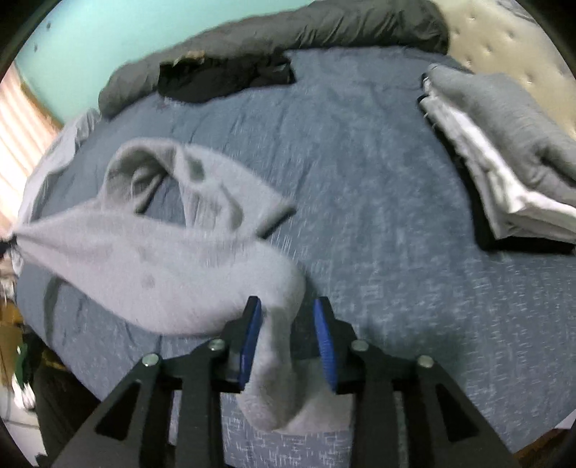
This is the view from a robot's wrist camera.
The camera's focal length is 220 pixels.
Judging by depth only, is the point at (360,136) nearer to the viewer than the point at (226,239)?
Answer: no
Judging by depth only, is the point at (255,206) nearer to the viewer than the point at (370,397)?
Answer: no
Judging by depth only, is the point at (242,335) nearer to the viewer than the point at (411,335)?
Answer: yes
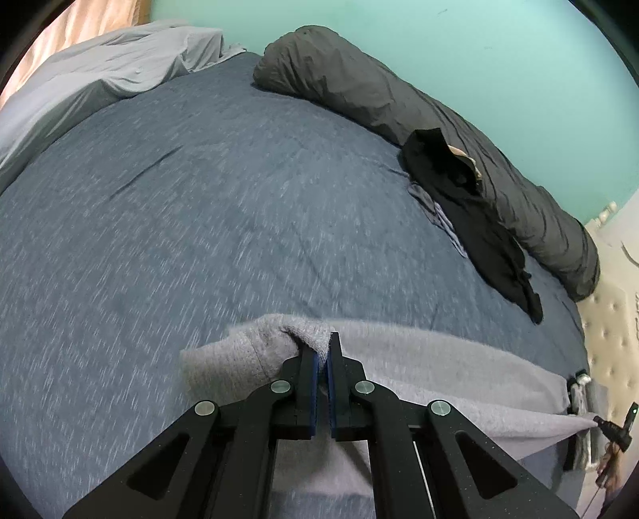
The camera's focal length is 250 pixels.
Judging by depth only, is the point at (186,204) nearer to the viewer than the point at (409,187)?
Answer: yes
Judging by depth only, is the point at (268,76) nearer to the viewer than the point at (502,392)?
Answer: no
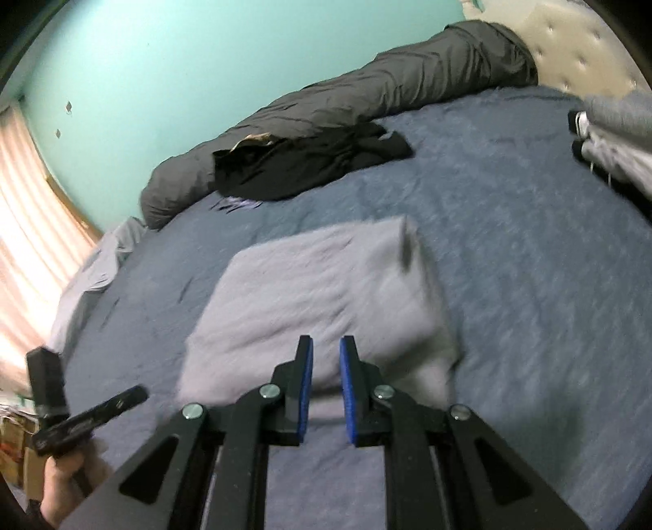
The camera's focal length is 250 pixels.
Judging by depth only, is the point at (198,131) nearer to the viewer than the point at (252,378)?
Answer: no
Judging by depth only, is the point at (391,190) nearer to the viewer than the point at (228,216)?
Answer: yes
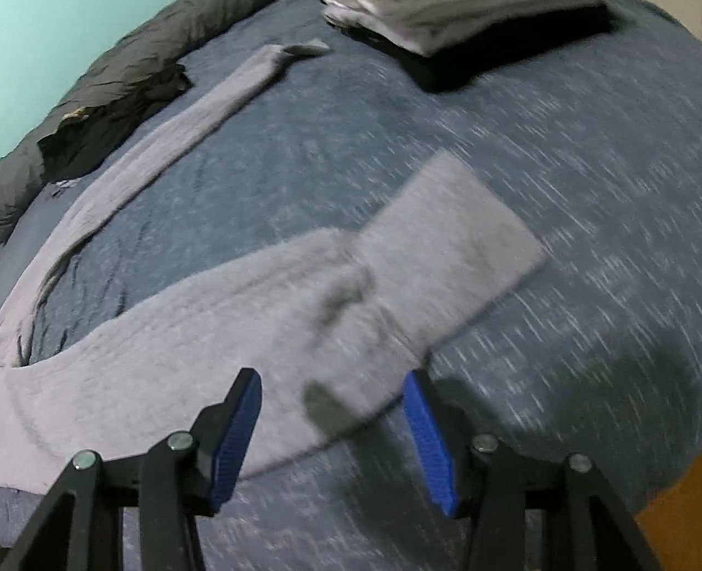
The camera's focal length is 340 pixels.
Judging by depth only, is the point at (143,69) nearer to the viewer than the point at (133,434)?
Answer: no
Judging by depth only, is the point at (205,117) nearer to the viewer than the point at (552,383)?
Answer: no
